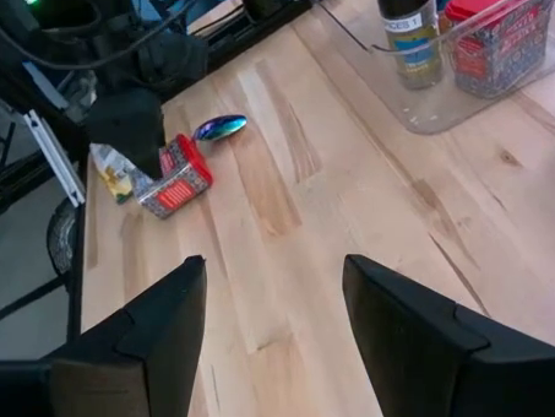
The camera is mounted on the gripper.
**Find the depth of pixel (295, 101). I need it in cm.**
47.9 centimetres

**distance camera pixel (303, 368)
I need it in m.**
0.308 metres

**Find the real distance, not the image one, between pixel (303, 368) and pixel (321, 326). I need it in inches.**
1.4 inches

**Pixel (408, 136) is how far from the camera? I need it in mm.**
383 millimetres

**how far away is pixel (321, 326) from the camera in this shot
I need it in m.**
0.319 metres

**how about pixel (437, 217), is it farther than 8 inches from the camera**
Yep

